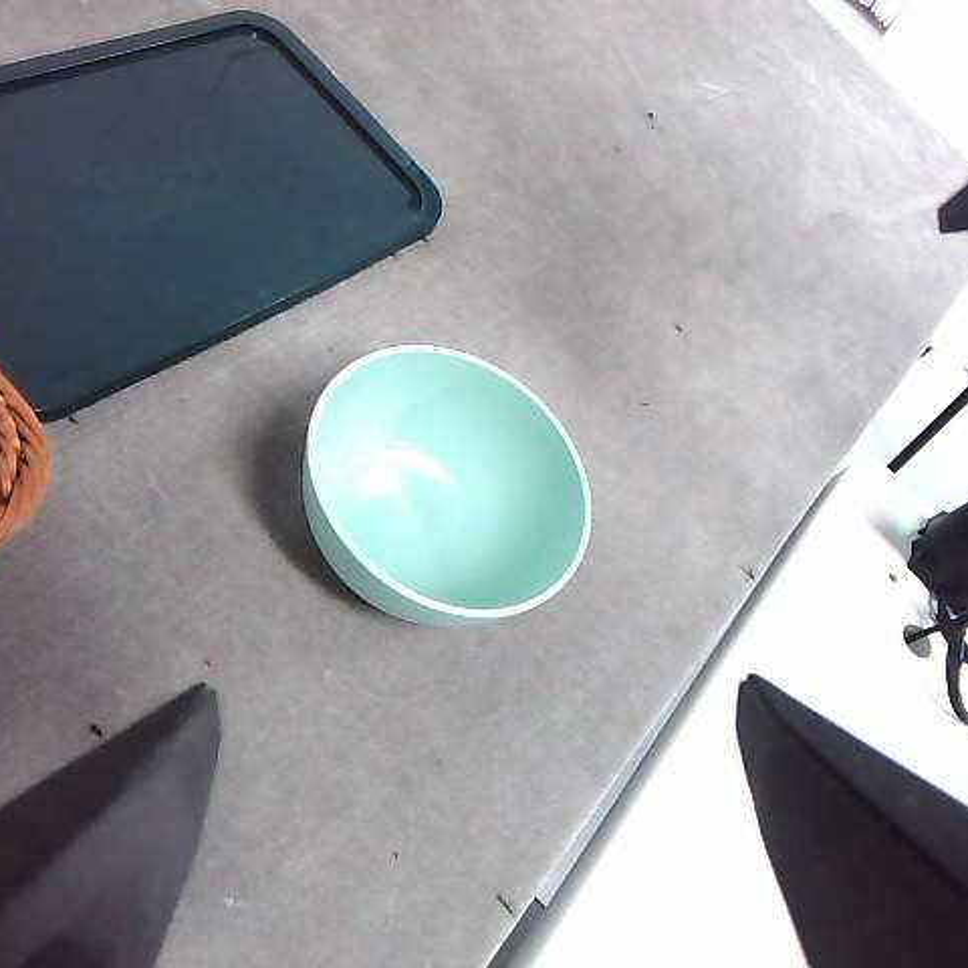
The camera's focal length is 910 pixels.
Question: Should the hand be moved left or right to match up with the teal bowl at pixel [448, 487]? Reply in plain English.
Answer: Going by the photo, left.

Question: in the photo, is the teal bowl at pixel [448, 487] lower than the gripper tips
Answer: No.

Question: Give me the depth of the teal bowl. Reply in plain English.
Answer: 0.419 m or so.

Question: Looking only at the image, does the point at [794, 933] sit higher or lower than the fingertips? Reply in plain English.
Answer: The point at [794, 933] is lower in the image.

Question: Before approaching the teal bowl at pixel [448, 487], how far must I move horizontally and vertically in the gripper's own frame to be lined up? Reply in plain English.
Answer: It's 0.016 m left and 0.076 m down in the gripper's frame.

